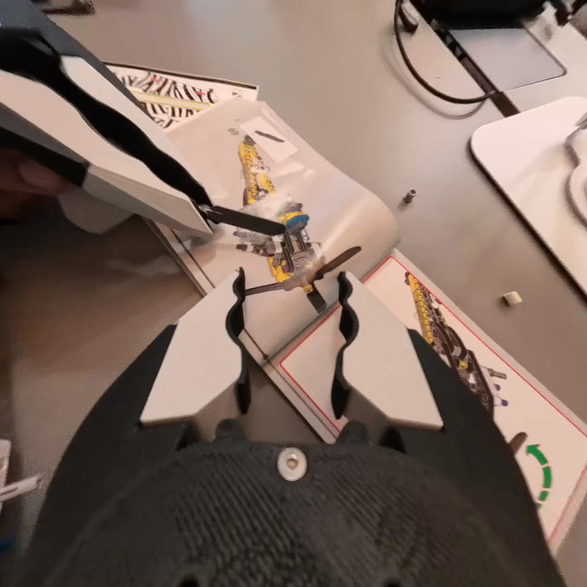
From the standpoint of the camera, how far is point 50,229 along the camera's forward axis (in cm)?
16.8

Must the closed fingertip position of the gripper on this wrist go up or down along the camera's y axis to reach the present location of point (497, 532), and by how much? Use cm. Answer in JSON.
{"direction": "down", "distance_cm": 5.7}

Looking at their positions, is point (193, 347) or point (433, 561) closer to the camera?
point (433, 561)

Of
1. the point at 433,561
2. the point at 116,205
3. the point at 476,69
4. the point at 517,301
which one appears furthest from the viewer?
the point at 476,69

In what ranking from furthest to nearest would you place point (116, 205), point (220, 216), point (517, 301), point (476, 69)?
1. point (476, 69)
2. point (517, 301)
3. point (220, 216)
4. point (116, 205)

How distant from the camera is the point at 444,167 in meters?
0.213

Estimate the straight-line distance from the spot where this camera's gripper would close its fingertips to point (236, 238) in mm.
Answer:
51

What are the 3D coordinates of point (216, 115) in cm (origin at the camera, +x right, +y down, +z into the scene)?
(-6.4, -14.8, 20.5)

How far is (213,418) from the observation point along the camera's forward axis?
0.213ft

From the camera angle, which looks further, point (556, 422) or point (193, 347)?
point (556, 422)

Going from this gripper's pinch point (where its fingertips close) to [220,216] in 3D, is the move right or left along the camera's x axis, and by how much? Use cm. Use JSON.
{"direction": "left", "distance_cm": 4.6}

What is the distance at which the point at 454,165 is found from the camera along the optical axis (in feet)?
0.705

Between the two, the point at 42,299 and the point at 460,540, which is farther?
the point at 42,299

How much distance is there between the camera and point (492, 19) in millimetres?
286

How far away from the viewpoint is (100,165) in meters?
0.107

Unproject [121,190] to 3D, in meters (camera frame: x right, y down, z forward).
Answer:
(-0.080, -0.048, 0.115)

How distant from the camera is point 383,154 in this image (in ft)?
0.697

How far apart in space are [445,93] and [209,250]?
0.274m

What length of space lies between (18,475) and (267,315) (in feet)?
0.496

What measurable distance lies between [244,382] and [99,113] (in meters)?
0.154

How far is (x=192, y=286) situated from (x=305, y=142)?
0.496ft

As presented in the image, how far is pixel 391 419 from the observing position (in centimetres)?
6.2

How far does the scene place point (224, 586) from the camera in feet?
0.120

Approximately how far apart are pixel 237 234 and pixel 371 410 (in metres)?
0.143

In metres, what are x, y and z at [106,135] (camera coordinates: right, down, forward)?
(-0.102, -0.086, 0.134)

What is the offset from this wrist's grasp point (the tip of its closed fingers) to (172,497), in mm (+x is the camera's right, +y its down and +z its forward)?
(-22, 52, -108)

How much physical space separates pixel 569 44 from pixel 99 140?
1.608ft
